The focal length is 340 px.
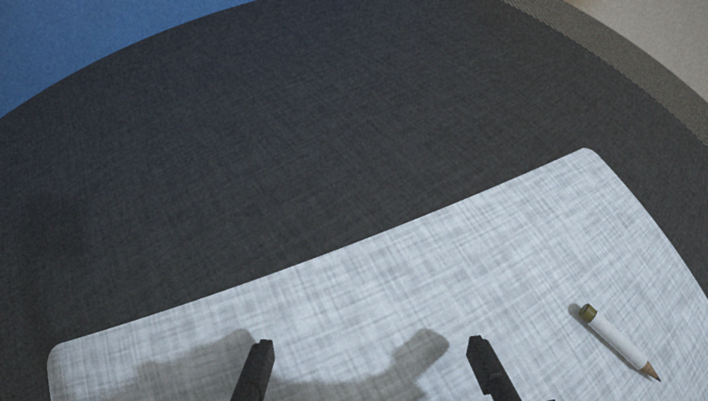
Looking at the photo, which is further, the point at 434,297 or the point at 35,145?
the point at 35,145

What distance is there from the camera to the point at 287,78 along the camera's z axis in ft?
1.041

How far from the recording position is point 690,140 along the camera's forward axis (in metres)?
0.333

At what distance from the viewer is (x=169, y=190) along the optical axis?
0.749ft

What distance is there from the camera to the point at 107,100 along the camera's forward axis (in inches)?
11.65

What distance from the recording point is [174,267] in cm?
19.3

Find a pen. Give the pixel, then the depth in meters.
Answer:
(617, 340), 0.163 meters

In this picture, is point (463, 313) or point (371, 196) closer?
point (463, 313)

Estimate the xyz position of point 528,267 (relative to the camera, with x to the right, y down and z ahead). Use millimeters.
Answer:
(116, 45, 206)

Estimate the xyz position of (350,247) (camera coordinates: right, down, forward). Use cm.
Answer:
(-0.2, 2.9, 21.0)

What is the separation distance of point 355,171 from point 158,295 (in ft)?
0.519

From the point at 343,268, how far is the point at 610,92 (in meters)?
0.445

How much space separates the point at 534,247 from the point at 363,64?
0.243 meters

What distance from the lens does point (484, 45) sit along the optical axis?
0.397 metres

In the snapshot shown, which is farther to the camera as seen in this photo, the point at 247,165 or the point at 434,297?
the point at 247,165

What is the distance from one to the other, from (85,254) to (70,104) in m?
0.229

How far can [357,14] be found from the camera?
0.425m

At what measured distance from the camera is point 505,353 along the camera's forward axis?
17.1 centimetres
